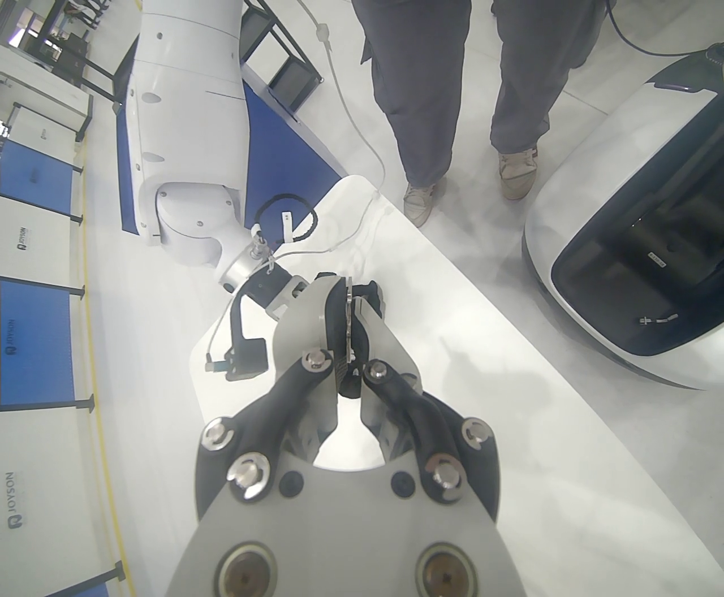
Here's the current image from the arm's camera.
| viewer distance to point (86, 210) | 367 cm |
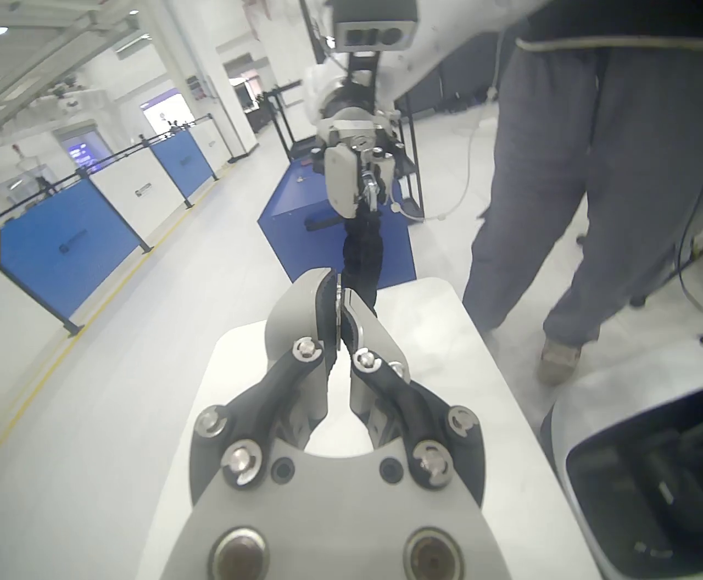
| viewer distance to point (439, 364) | 45 cm |
